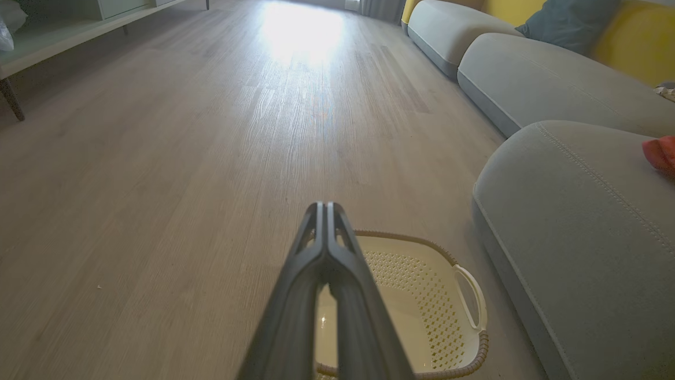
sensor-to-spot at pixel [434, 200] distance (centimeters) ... 85.6
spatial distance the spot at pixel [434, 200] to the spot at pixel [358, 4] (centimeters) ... 300.7
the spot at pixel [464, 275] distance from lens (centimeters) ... 47.7
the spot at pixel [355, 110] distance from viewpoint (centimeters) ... 120.8
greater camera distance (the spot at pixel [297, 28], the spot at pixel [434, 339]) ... spot at pixel [297, 28]
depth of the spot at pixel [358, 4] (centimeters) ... 301.1
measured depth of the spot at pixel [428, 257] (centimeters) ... 53.3
